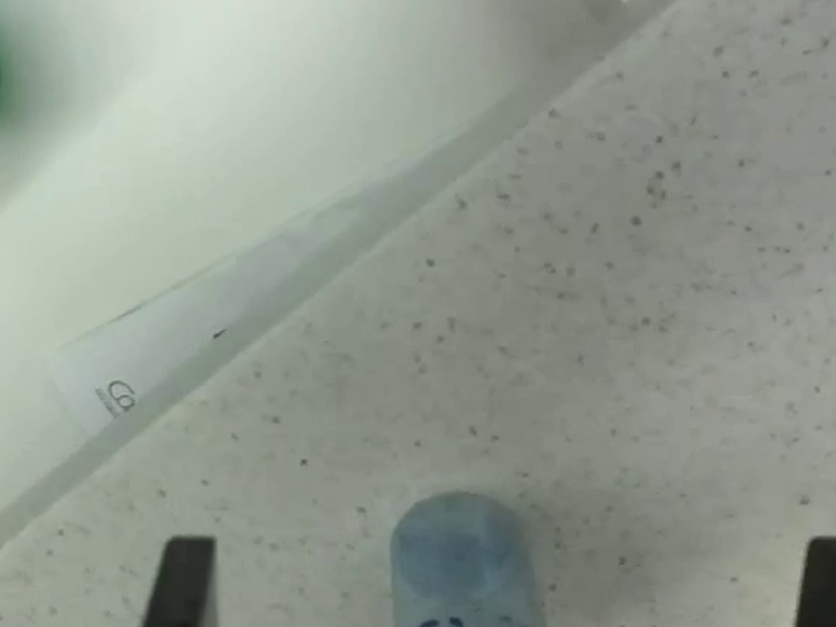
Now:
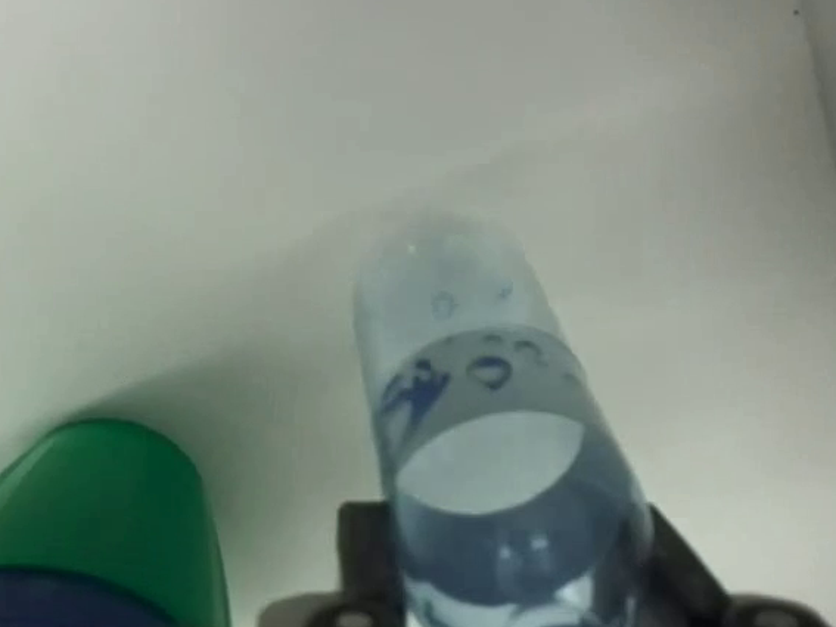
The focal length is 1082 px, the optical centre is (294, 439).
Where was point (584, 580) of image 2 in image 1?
moved
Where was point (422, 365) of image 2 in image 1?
moved
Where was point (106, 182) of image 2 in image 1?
out of view
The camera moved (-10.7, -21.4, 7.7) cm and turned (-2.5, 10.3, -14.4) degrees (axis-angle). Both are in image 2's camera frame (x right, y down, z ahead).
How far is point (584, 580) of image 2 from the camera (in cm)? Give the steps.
Same point in image 1: it moved, so can't triangulate
Estimated depth ~ 14.1 cm
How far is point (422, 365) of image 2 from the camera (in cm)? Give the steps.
Same point in image 1: it moved, so can't triangulate
Estimated depth ~ 17.3 cm
